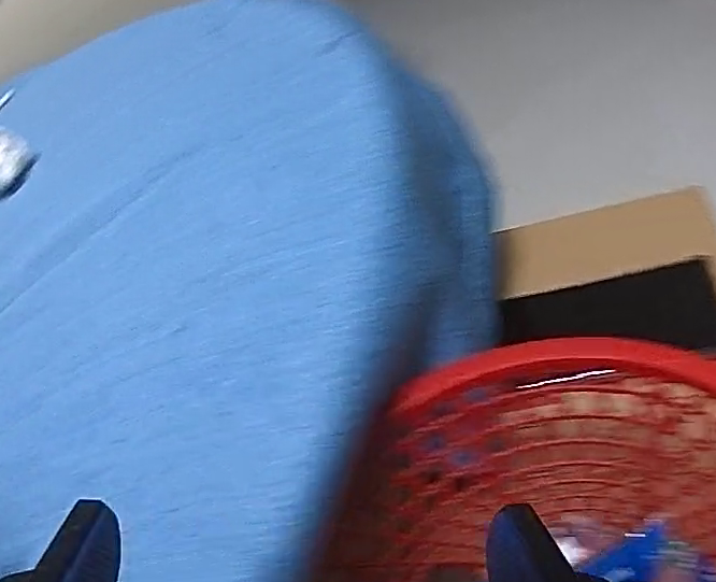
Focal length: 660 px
dist the surface at [301, 2] to the surface at [70, 153]?
Estimated: 22.3 cm.

Can you estimate how far the surface at [159, 41] is from the surface at [69, 463]?
I'd say 46.2 cm.

Compute the norm of the vector from the surface at [259, 66] to the surface at [39, 362].
roughly 24.8 cm

Work out how much farther the surface at [159, 41] lies from the camera than the surface at [259, 66] does.
by 15.1 cm

Pick the farther one: the surface at [498, 94] or the surface at [70, 153].
The surface at [498, 94] lies farther out.

Let me know the depth of the surface at [39, 362].
It's 31.5 cm away.

I'd like to know which is nearer the camera: the surface at [69, 463] or the surface at [301, 2].
The surface at [69, 463] is the nearer one.

